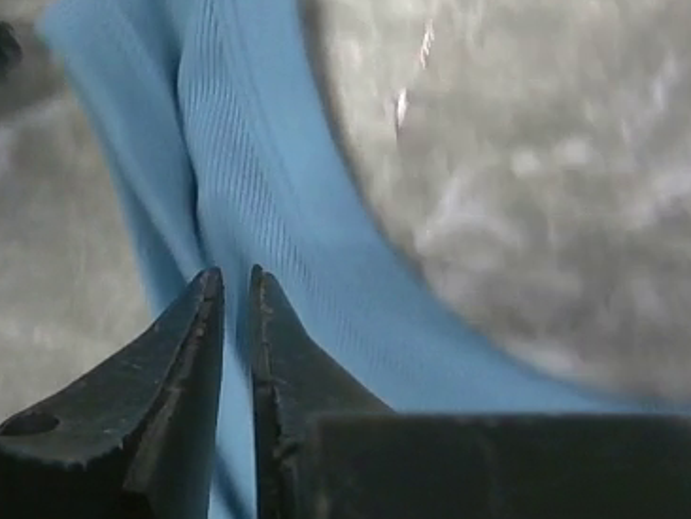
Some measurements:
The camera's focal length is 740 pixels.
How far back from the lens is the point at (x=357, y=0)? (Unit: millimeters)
Looks like 175 mm.
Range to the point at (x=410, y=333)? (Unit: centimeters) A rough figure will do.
Maybe 19 cm.
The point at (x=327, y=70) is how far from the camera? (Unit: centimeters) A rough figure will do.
Roughly 18 cm.
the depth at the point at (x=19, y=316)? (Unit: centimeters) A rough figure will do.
It's about 23 cm away.
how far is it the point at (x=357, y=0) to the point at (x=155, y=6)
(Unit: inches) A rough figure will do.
That's roughly 2 in.
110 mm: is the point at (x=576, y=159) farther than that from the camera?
yes
